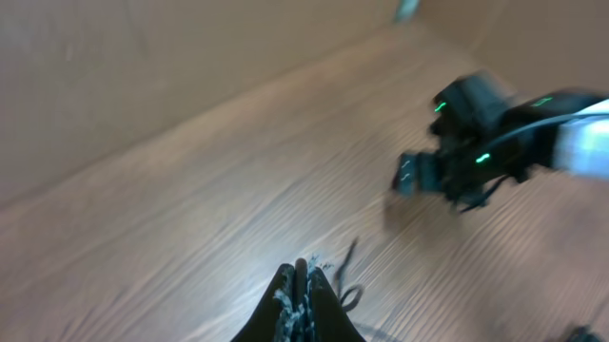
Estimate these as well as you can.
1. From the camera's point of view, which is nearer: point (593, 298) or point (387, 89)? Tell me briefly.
Point (593, 298).
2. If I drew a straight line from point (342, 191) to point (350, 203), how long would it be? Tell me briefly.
About 3.0 cm.
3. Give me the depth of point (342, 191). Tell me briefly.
Roughly 60.3 cm from the viewpoint.
